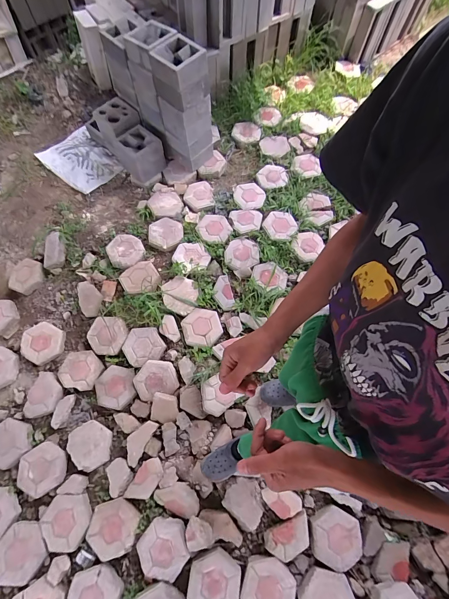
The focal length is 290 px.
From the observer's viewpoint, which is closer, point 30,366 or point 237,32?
point 30,366

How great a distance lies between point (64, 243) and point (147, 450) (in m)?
1.178

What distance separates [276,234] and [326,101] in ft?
3.847

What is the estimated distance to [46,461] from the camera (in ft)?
4.263

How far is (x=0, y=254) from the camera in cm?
171.9

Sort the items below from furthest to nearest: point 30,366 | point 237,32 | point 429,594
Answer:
point 237,32
point 30,366
point 429,594

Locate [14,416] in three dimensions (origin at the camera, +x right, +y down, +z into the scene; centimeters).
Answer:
(-101.0, 56.0, 139.9)

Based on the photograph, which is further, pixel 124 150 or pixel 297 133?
pixel 297 133

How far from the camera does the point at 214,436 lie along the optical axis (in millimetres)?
1322

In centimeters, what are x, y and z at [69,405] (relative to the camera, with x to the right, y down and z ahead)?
(-75.0, 51.5, 141.3)

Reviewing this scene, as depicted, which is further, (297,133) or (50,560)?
(297,133)

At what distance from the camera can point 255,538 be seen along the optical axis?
47.91 inches

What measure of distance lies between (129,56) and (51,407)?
1.808m

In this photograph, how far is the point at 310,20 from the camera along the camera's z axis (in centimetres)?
205.9

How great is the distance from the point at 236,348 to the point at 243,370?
0.111 ft

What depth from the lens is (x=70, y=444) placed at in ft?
4.423

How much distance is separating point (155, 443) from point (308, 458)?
44.81 inches

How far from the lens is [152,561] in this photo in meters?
1.143

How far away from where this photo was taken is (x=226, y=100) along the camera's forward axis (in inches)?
78.46

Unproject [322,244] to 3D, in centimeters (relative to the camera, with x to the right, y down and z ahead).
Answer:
(56.5, -31.9, 168.5)

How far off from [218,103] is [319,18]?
93.8 cm

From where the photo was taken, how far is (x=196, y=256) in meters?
1.629

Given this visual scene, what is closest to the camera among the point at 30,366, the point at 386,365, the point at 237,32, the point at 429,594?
the point at 386,365
